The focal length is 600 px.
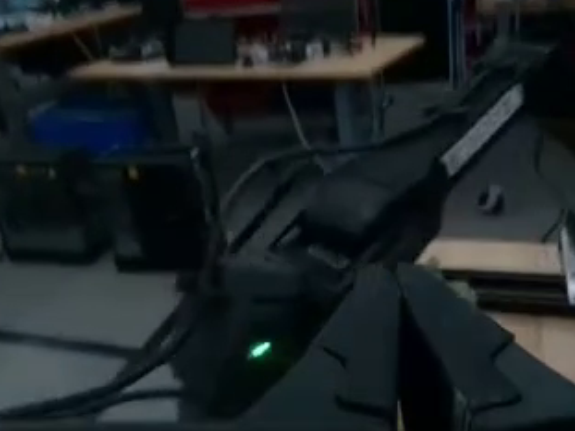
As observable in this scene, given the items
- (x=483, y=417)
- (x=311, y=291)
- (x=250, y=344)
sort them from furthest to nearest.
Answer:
(x=311, y=291), (x=250, y=344), (x=483, y=417)

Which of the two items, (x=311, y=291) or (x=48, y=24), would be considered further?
(x=48, y=24)

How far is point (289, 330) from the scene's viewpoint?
33.2 centimetres

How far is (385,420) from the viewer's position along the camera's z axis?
0.060 m

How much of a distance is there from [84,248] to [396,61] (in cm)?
166.5

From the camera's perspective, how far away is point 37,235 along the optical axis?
2.940m

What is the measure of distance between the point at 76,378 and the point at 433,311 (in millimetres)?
2228

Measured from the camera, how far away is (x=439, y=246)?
90.3 cm

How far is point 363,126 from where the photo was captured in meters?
3.202

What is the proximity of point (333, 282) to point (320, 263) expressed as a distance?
0.054 ft

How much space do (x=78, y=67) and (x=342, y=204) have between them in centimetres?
336.8

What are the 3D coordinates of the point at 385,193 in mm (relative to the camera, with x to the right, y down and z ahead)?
(59, -13, 354)

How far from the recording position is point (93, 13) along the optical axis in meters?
3.655

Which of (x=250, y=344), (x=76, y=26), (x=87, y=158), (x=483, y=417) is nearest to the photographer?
(x=483, y=417)

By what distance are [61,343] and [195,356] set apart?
216.9 cm

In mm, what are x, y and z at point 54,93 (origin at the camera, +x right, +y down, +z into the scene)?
(-1311, -693, 3452)

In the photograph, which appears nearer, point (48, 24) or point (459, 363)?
point (459, 363)

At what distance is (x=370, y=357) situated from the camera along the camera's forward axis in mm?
71

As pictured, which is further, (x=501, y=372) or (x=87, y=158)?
(x=87, y=158)

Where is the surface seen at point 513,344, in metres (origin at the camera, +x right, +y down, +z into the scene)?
(0.028, 0.016, 0.073)

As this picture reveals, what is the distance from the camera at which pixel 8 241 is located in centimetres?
299.3

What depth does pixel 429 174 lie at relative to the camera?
0.366m

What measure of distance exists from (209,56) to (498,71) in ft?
8.521
